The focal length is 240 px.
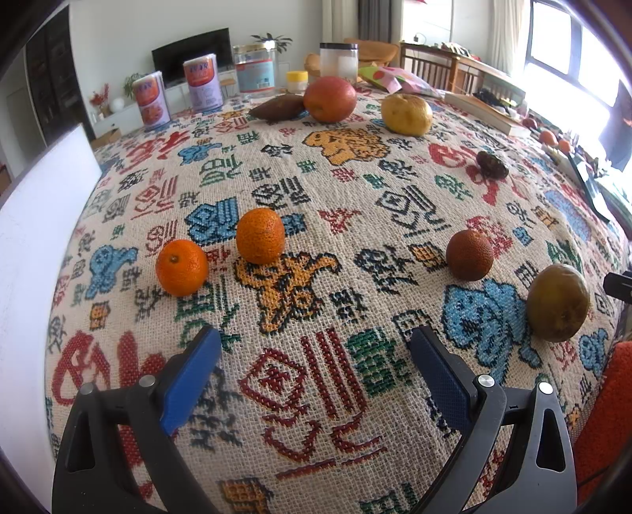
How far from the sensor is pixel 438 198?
184 millimetres

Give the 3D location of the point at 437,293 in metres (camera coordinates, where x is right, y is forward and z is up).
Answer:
(0.072, 0.127, -0.019)

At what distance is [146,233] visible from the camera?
0.553 feet

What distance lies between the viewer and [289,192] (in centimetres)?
18.9

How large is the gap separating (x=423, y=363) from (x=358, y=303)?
1.85 inches

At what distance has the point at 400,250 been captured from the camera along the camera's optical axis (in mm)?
149

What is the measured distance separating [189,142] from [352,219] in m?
0.27

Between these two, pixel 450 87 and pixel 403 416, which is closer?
pixel 403 416

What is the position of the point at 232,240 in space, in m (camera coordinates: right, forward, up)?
(-0.054, 0.158, 0.014)

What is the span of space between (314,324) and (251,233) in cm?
5.8

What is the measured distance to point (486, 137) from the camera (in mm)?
301

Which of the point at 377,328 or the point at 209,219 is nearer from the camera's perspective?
the point at 377,328

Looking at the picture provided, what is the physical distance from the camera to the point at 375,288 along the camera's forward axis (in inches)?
5.23

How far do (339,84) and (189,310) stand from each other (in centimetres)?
29.8

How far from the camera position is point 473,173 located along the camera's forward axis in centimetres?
21.8

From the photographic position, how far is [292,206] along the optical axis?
177 mm
